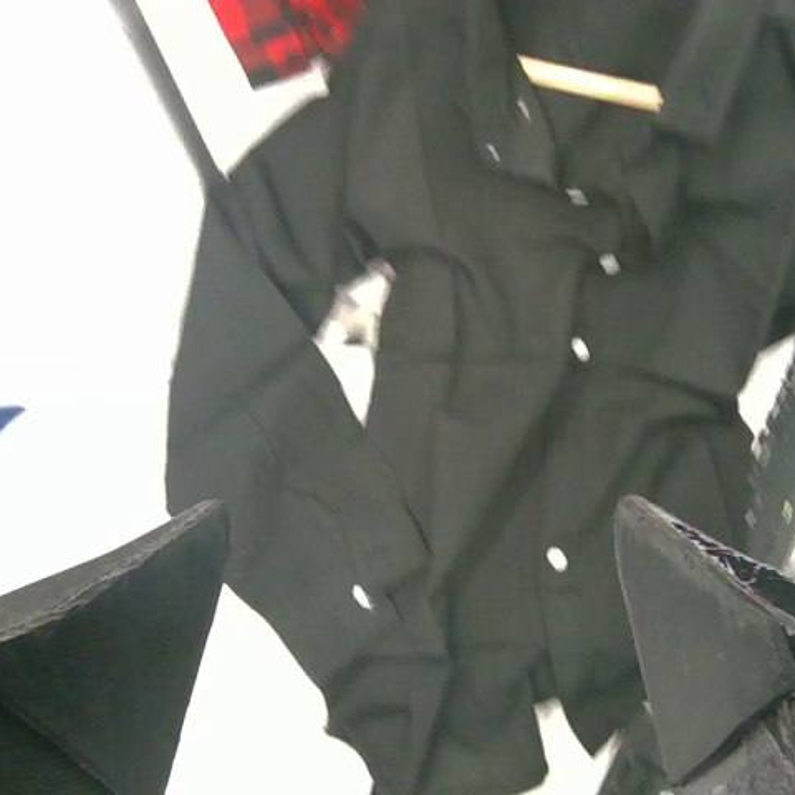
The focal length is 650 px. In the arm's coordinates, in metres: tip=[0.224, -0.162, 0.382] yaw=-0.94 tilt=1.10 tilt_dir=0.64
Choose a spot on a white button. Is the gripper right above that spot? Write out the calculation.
White button: pixel (557, 558)
Going straight down, the gripper lands at: (444, 557)
Error right in the picture ≈ 0.079 m
Error up in the picture ≈ 0.000 m
Picture right, in the arm's axes = (cos(yaw), sin(yaw)) = (cos(-0.94), sin(-0.94)) = (0.590, -0.808)
Picture up, in the arm's axes = (-sin(yaw), cos(yaw)) = (0.808, 0.590)
Move = error right × picture right + error up × picture up = 0.079 × (0.590, -0.808) + 0.000 × (0.808, 0.590) = (0.047, -0.064) m
New position = tip + move = (0.224, -0.162) + (0.047, -0.064) = (0.271, -0.226) m
Distance to move = √(0.047² + (-0.064)²) = 0.079 m
Lined up (within 0.02 m)? 0.079 ≥ 0.02, so no
